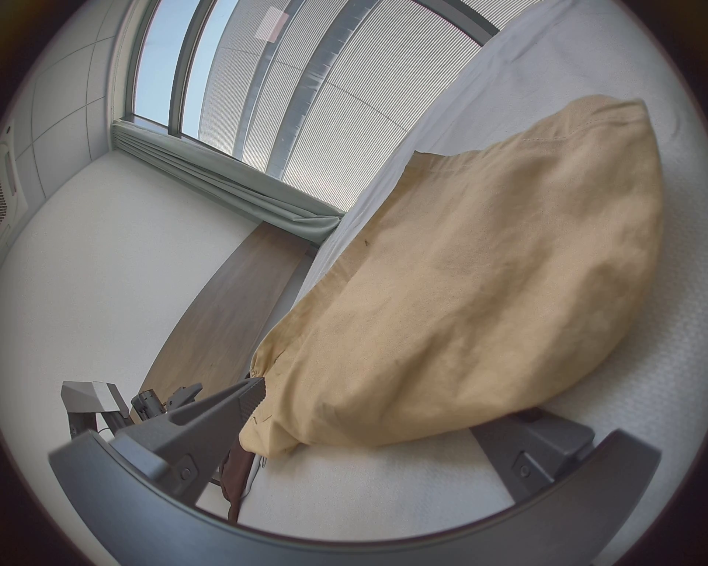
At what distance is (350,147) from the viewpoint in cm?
102.9

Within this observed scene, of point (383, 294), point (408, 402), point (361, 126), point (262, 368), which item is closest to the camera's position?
point (408, 402)

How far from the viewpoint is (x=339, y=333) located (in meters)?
0.122

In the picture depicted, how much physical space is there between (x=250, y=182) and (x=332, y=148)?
1.807 ft

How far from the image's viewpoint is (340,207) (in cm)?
119.1

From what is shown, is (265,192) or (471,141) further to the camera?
(265,192)

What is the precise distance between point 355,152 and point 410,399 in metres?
1.297

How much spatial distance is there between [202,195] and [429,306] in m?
1.696

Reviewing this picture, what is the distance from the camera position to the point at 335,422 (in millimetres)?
84

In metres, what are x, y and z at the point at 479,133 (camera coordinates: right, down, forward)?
(0.128, -0.151, 0.139)

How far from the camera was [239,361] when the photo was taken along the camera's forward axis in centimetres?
76.9

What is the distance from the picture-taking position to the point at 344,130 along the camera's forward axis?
946mm

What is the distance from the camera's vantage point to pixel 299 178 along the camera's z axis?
1.204m

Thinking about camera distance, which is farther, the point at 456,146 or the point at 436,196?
the point at 456,146

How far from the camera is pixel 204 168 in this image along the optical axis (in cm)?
95.5

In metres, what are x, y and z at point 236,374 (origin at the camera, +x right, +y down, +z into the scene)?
(-0.524, 0.410, 0.731)

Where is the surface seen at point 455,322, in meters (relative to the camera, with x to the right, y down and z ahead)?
(0.032, 0.012, 0.054)

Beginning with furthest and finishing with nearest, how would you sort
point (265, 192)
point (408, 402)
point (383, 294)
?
point (265, 192) → point (383, 294) → point (408, 402)

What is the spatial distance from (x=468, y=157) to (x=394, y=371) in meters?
0.169

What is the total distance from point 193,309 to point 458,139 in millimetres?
1137

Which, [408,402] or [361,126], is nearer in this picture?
[408,402]

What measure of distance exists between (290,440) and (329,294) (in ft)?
0.612

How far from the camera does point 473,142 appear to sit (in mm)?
142
